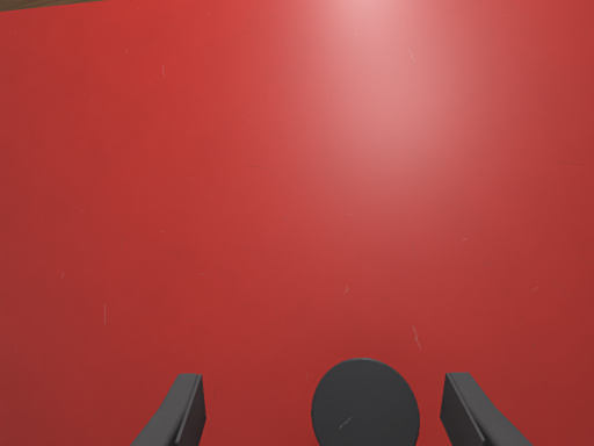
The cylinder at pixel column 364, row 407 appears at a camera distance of 7.7 inches.
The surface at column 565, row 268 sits 10.7 inches from the camera.
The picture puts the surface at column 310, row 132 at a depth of 13.7 inches.
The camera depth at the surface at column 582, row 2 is 13.5 inches.
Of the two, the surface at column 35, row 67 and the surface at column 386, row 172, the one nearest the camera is the surface at column 386, row 172.
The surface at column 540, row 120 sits 12.3 inches from the camera.
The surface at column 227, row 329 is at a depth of 11.8 inches.
